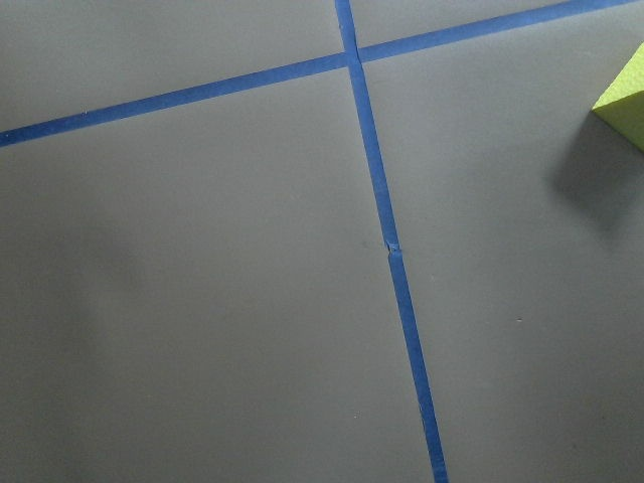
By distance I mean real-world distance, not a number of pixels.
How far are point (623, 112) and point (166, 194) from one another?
0.997 ft

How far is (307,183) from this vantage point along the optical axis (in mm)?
325

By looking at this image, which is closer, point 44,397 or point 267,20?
point 267,20

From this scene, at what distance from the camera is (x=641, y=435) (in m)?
0.335

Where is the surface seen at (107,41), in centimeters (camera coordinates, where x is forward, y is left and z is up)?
(32.0, 14.8, 13.9)

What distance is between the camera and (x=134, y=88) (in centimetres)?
32.2

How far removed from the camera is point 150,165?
32.6 cm

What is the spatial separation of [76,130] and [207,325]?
0.537 ft

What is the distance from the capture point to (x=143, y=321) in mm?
334

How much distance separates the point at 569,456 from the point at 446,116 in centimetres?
25.9

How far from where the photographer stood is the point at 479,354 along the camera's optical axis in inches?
13.08

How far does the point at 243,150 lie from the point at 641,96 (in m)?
0.245

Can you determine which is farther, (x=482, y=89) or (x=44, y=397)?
(x=44, y=397)

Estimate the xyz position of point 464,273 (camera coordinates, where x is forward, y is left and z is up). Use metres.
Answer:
(0.328, -0.099, -0.020)

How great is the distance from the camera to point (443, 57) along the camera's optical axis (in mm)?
317

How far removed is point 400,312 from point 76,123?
0.262 meters

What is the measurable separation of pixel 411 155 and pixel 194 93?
0.155 meters

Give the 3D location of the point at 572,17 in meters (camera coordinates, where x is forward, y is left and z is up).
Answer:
(0.314, -0.168, 0.153)

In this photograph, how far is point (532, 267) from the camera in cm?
32.7

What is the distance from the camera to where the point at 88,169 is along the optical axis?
32.7 cm
